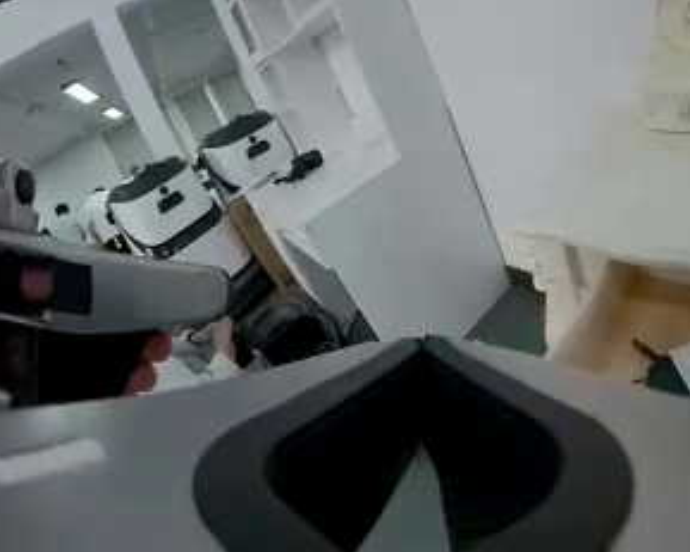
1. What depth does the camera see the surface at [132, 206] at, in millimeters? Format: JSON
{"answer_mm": 2041}
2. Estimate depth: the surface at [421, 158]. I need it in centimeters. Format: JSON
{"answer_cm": 106.4}
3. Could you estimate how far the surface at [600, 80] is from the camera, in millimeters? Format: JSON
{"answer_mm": 558}
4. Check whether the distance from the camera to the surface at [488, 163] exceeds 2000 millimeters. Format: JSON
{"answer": false}
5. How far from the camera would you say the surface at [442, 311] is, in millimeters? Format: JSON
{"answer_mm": 1283}
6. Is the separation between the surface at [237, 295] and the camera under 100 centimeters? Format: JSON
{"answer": false}
